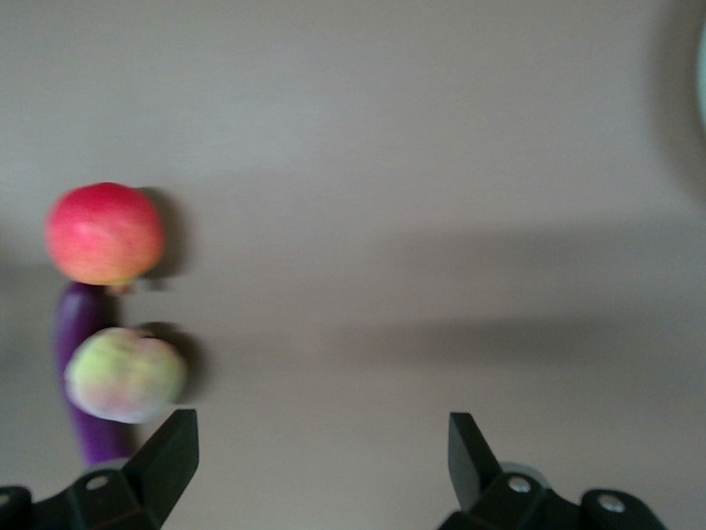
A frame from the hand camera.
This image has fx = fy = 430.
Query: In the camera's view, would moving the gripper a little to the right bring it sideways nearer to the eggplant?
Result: no
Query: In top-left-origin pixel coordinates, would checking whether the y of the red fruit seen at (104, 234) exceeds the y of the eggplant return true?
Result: no
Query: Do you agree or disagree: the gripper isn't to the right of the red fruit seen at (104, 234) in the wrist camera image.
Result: disagree
